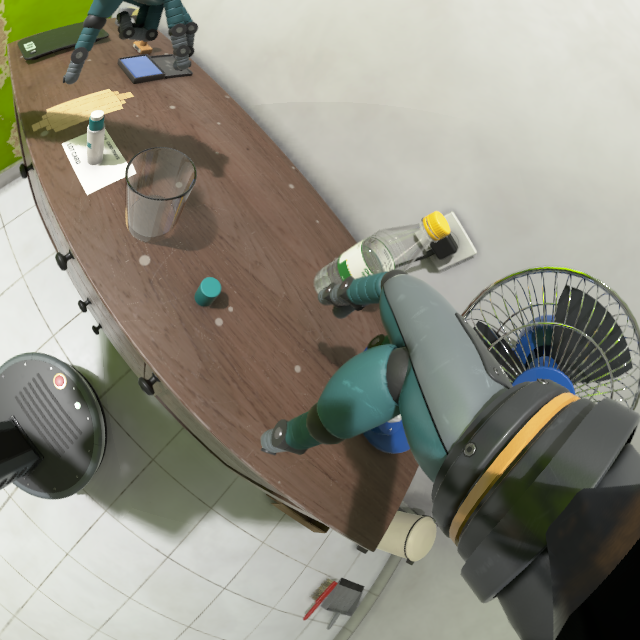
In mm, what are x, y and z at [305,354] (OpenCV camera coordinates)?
(-20, 48, 385)

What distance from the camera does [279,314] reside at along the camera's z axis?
37.8 centimetres

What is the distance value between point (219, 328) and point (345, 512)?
12.60 inches

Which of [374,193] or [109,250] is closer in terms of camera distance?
[109,250]

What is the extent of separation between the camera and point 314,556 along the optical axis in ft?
3.371

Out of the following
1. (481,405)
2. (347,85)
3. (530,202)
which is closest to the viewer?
(481,405)

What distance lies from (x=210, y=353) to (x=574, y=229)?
55.2cm

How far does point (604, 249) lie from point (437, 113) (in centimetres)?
34.2

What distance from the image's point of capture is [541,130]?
0.775ft

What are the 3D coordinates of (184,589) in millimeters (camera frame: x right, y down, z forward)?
(-553, 1100, 650)

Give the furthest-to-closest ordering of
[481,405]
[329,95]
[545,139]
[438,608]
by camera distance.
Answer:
1. [438,608]
2. [329,95]
3. [545,139]
4. [481,405]

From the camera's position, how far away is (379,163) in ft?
1.367

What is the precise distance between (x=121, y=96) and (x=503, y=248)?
2.367 feet

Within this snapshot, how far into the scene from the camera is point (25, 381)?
0.462 m

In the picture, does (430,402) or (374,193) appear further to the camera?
(374,193)

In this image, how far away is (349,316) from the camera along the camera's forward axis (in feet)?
1.498

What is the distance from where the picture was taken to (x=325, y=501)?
1.093 feet

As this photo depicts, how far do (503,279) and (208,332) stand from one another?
0.342m

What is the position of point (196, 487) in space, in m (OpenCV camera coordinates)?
(-0.478, 0.649, 0.868)

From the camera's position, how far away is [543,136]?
240 millimetres

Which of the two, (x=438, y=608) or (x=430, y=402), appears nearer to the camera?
(x=430, y=402)

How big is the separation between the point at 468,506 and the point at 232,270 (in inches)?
14.02

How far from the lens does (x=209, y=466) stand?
0.928 metres
